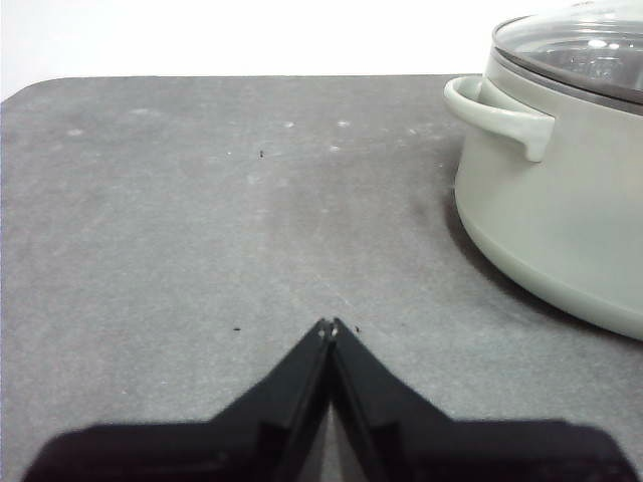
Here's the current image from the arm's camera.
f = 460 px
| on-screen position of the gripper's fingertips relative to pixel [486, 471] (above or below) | above |
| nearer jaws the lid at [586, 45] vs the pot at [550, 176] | the pot |
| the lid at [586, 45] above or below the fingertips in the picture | above |
